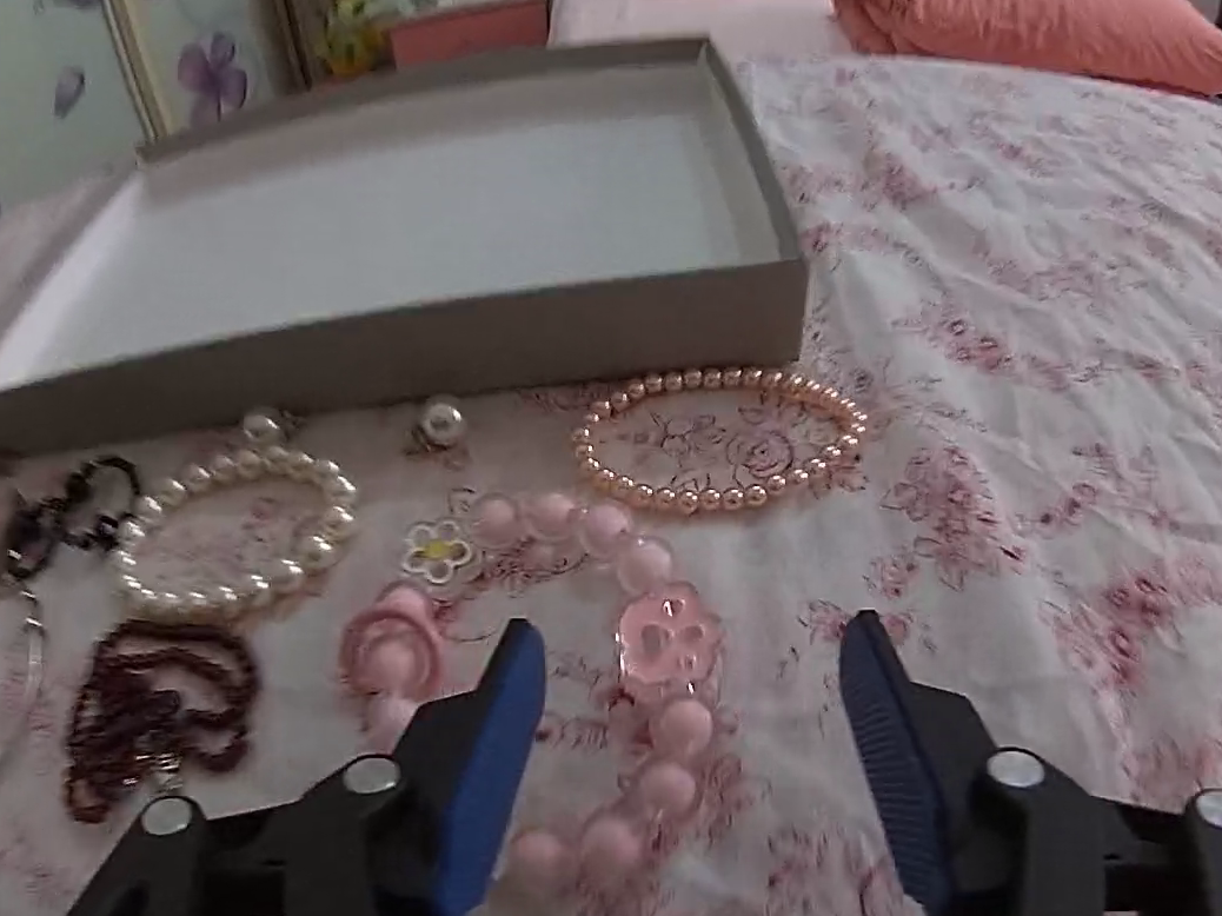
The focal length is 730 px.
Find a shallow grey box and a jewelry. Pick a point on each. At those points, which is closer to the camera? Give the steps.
Shallow grey box: pixel (306, 218), depth ≈ 27.2 cm
Jewelry: pixel (777, 383), depth ≈ 19.5 cm
Comparison: 19.5 < 27.2
Answer: jewelry
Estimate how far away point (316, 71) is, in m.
1.851
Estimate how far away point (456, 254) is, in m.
0.243
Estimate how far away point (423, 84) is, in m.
0.311
